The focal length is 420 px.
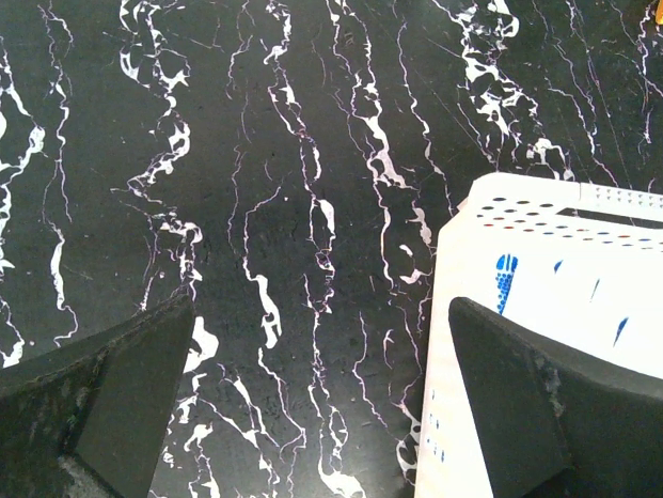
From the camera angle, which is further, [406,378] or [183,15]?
[183,15]

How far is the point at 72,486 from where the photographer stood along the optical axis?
3.10 inches

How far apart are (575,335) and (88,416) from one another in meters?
0.308

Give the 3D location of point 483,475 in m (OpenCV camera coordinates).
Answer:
(0.100, 0.150, 0.275)

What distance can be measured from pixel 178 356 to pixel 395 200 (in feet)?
0.731

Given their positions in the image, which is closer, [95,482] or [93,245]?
[95,482]

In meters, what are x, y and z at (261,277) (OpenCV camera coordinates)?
(-0.051, 0.021, 0.303)

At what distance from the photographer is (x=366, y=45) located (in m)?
0.343

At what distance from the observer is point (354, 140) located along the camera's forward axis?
32.7 centimetres

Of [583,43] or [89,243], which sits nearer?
[89,243]

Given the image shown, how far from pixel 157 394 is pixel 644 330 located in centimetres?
33.3

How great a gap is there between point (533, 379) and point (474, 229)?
0.157 meters

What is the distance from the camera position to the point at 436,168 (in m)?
0.328

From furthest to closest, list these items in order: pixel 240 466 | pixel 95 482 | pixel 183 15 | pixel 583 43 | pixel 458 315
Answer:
pixel 583 43 → pixel 183 15 → pixel 240 466 → pixel 458 315 → pixel 95 482

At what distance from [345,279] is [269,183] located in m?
0.092

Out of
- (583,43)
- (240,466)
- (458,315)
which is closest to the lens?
(458,315)

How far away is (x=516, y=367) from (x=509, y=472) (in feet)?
0.090

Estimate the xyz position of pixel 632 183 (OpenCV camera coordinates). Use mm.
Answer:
(242, -53, 339)

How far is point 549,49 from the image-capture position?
1.165ft

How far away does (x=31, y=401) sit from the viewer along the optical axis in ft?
0.220

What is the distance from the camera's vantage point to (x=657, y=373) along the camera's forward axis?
0.991ft

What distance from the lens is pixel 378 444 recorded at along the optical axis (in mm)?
288

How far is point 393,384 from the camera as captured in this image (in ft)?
0.972
